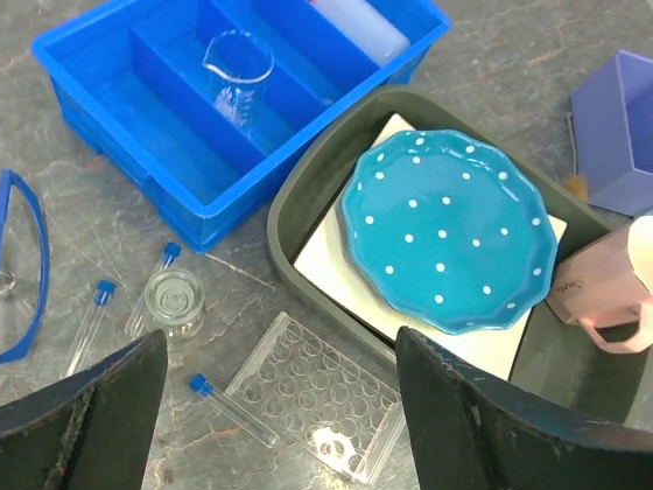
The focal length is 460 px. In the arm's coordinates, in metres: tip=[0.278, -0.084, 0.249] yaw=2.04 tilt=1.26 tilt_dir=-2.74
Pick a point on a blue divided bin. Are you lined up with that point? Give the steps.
Blue divided bin: pixel (131, 81)
Spot straight below the gripper: (224, 410)
Offset right in the picture ≈ -0.107 m
Offset up in the picture ≈ 0.305 m
Picture right, in the arm's axes = (cos(yaw), sin(yaw)) = (cos(2.04), sin(2.04)) = (-0.452, 0.892)
Picture up, in the arm's axes = (-sin(yaw), cos(yaw)) = (-0.892, -0.452)
Move = offset right · picture right + offset up · picture up = -0.107 · (-0.452, 0.892) + 0.305 · (-0.892, -0.452) = (-0.224, -0.233) m
Target = tip + move = (0.278, -0.084) + (-0.224, -0.233) = (0.054, -0.317) m
Distance to move = √((-0.224)² + (-0.233)²) = 0.323 m
Lined up (within 0.02 m)? 0.323 ≥ 0.02, so no
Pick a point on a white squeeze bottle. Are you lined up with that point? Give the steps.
White squeeze bottle: pixel (356, 18)
Spot straight below the gripper: (224, 410)
Offset right in the picture ≈ 0.111 m
Offset up in the picture ≈ 0.387 m
Picture right, in the arm's axes = (cos(yaw), sin(yaw)) = (cos(2.04), sin(2.04)) = (-0.452, 0.892)
Picture up, in the arm's axes = (-sin(yaw), cos(yaw)) = (-0.892, -0.452)
Move = offset right · picture right + offset up · picture up = 0.111 · (-0.452, 0.892) + 0.387 · (-0.892, -0.452) = (-0.395, -0.076) m
Target = tip + move = (0.278, -0.084) + (-0.395, -0.076) = (-0.117, -0.160) m
Distance to move = √((-0.395)² + (-0.076)²) = 0.402 m
Lined up (within 0.02 m)? 0.402 ≥ 0.02, so no
